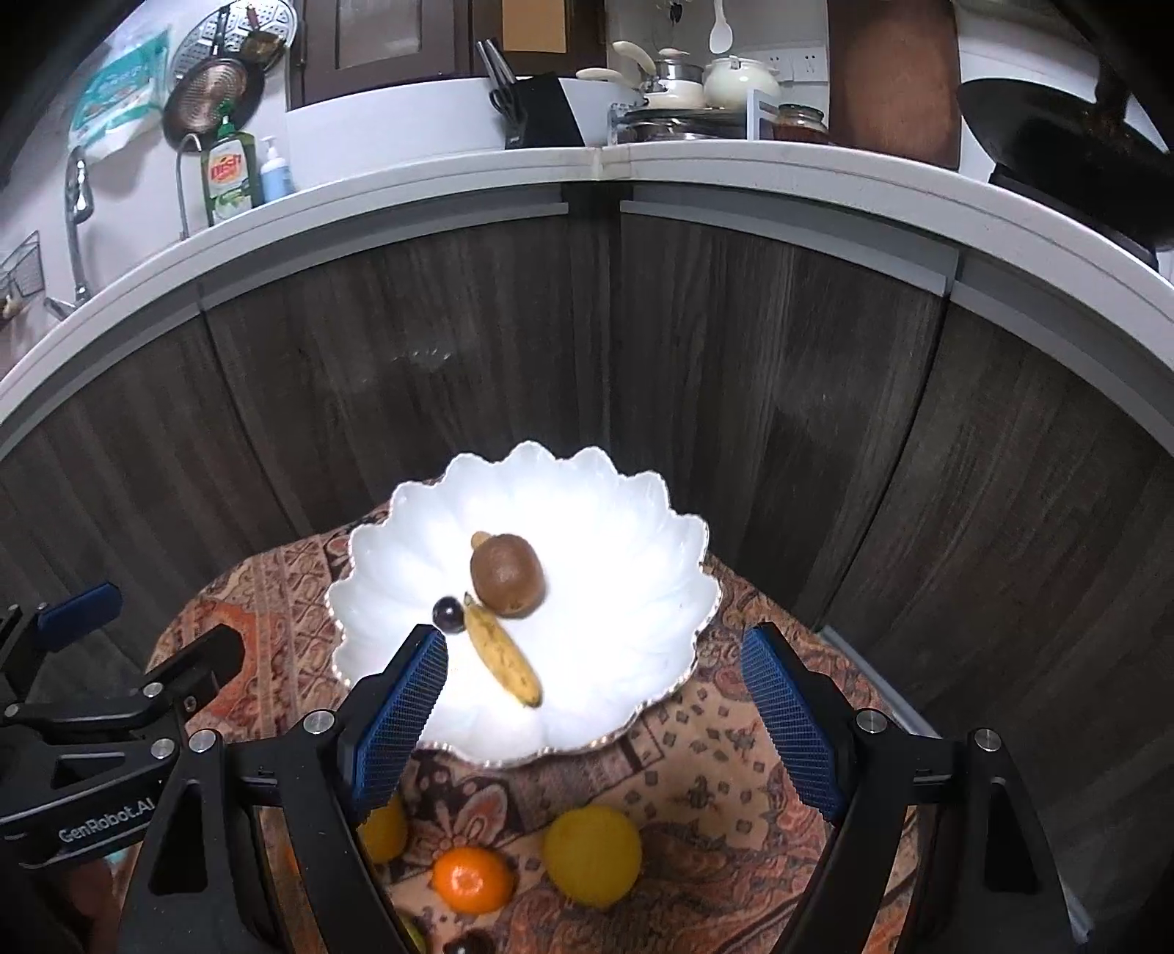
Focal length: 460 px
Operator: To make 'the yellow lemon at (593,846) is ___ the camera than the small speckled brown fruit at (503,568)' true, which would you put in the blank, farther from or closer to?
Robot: Closer to
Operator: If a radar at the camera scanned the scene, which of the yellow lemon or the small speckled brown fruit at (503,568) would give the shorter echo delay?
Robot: The yellow lemon
